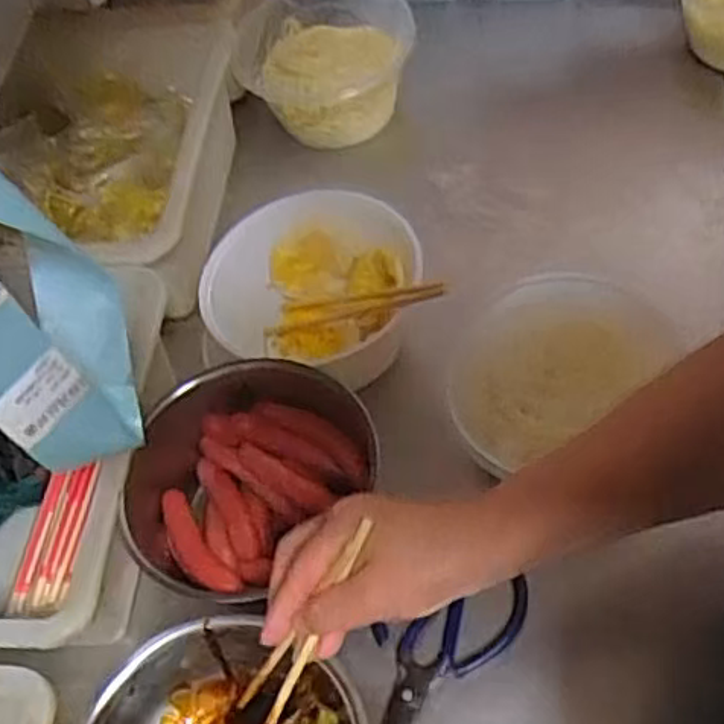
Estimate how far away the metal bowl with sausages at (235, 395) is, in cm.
60.3
